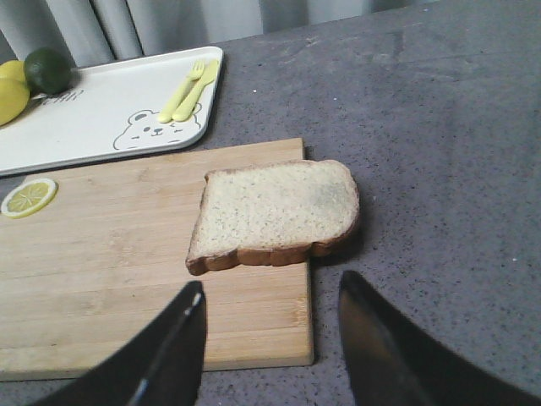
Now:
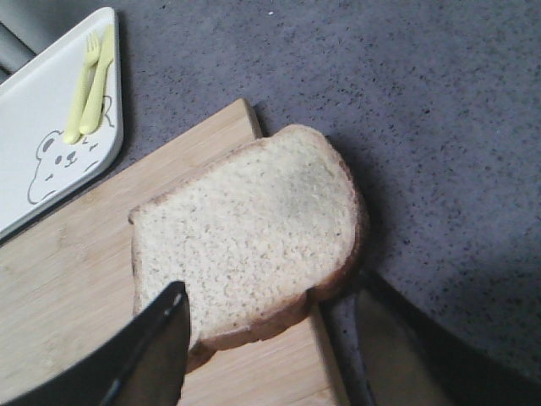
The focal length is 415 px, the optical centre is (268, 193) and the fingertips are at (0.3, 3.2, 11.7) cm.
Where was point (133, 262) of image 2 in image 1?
[202, 199]
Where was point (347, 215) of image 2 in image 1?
[350, 214]
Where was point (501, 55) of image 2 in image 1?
[466, 173]
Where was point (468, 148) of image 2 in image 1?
[429, 213]
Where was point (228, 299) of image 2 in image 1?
[262, 234]
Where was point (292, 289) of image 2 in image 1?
[304, 240]
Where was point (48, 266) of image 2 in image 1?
[125, 188]
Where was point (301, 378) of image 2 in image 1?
[290, 289]
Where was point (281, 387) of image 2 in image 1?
[275, 290]
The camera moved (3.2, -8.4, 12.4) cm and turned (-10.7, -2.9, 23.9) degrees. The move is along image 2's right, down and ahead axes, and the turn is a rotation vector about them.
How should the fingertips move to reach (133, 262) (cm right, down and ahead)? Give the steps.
Same point in image 1: (202, 199)
Lens distortion: small
Without the rotation = (202, 199) rotated by (10.7, 2.9, -23.9) degrees = (214, 145)
Shift in y = 145 − 262 = -117 px
Pixels from centre = 145 − 193 = -48 px
Depth = (focal length × move down − pixels from centre × move ahead) ÷ shift = (415 × (-8.4) − (-48) × 12.4) ÷ (-117) = (-3486 − (-595.2)) ÷ (-117) = -2890.8 ÷ (-117) = 24.7 cm
Right of the camera = (x − centre x) × depth ÷ focal length = (133 − 268) × 24.7 ÷ 415 = -8.0 cm
Down from the camera = (y − centre y) × depth ÷ focal length = (262 − 193) × 24.7 ÷ 415 = 4.1 cm
From the fingertips = (right, down, depth) − fingertips = (-8.0, 4.1, 24.7) − (0.3, 3.2, 11.7) = (-8.3, 0.9, 13.0) cm
Between the fingers? no
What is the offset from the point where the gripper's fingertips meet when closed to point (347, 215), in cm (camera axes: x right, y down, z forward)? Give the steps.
Same point in image 1: (350, 214)
Lens distortion: small
Without the rotation = (350, 214) rotated by (10.7, 2.9, -23.9) degrees = (358, 98)
Shift in y = 98 − 215 = -117 px
Pixels from centre = 98 − 193 = -95 px
Depth = (focal length × move down − pixels from centre × move ahead) ÷ shift = (415 × (-8.4) − (-95) × 12.4) ÷ (-117) = (-3486 − (-1178)) ÷ (-117) = -2308 ÷ (-117) = 19.7 cm
Right of the camera = (x − centre x) × depth ÷ focal length = (347 − 268) × 19.7 ÷ 415 = 3.8 cm
Down from the camera = (y − centre y) × depth ÷ focal length = (215 − 193) × 19.7 ÷ 415 = 1.0 cm
From the fingertips = (right, down, depth) − fingertips = (3.8, 1.0, 19.7) − (0.3, 3.2, 11.7) = (3.5, -2.2, 8.0) cm
Between the fingers? no
